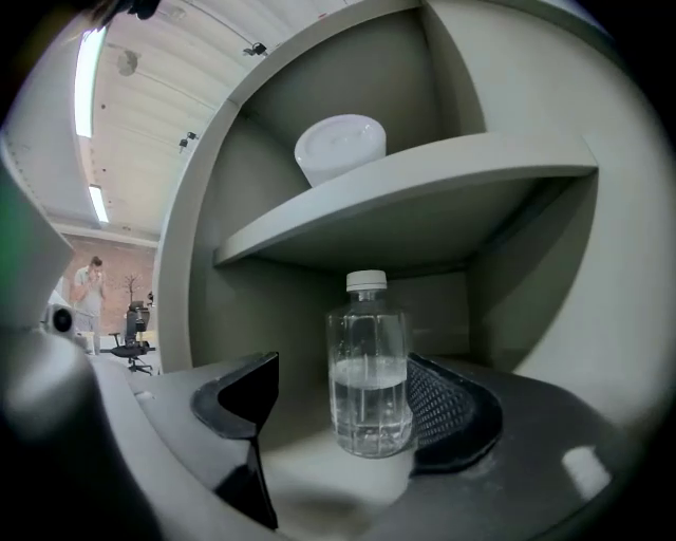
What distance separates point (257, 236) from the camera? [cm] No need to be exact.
I'd say 10 cm.
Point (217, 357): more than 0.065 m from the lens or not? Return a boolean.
true
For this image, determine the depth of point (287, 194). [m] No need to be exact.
About 0.24 m.
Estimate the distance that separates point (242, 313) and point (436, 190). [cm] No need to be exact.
About 20 cm apart.
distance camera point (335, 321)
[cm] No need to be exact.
Looks like 14 cm.
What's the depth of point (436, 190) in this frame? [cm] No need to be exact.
Depth: 6 cm.
